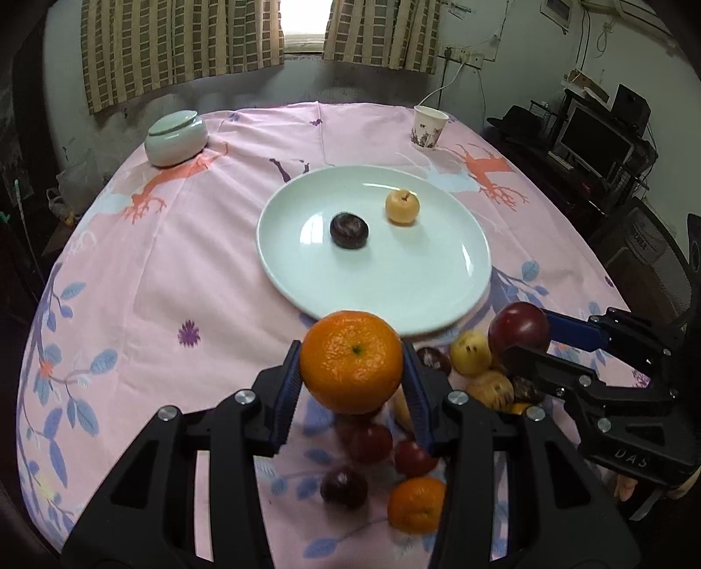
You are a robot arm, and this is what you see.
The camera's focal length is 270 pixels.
Is the dark purple fruit at (349, 230) over 9 cm across?
Answer:
No.
In the image, to move the white plate at (422, 275) to the paper cup, is the direction down or up?
Answer:
up
To drag the paper cup across to the dark purple fruit at (349, 230), does it go up or down in the image?
Answer:
down
